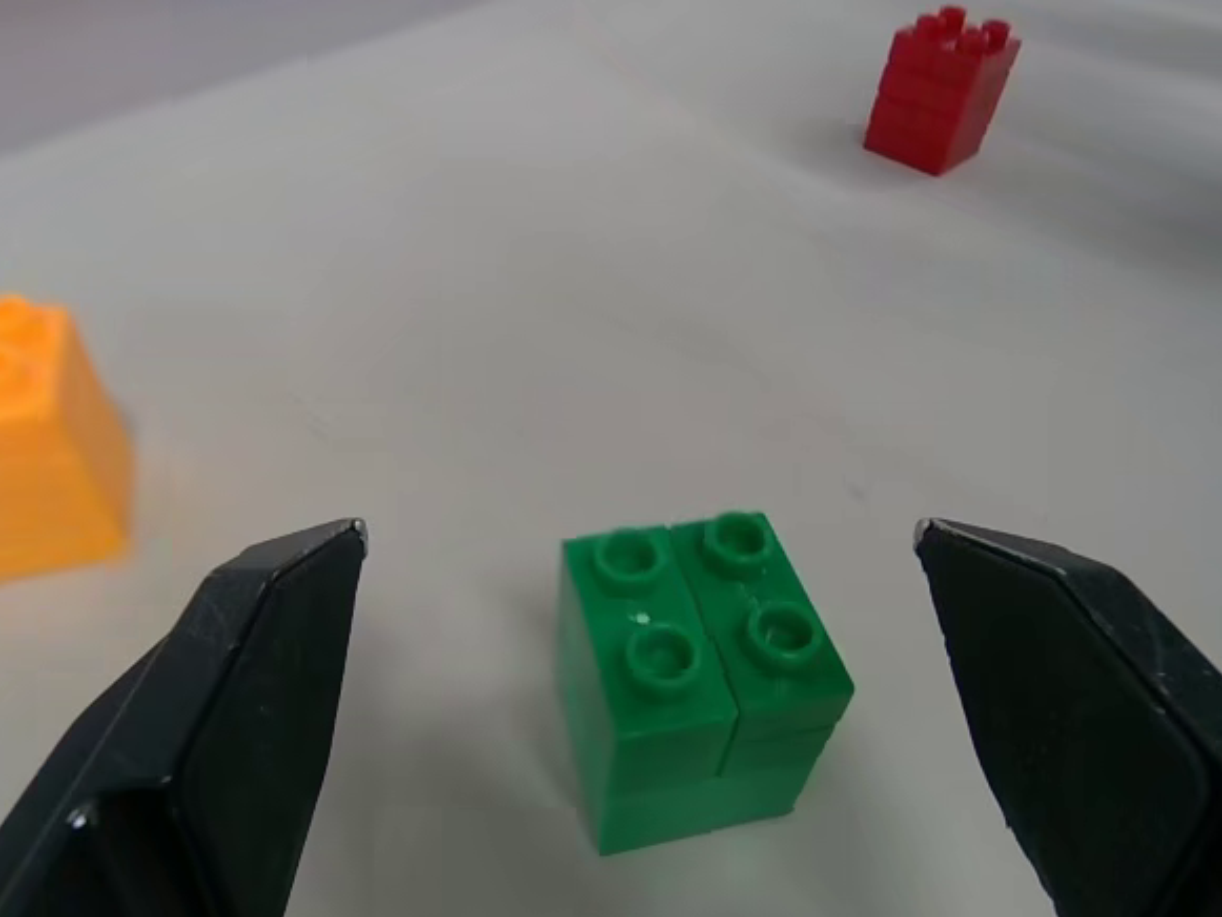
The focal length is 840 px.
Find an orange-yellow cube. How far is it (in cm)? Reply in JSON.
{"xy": [17, 451], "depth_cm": 13.8}
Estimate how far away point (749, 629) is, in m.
0.109
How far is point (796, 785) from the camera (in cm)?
12.3
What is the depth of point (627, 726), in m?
0.103
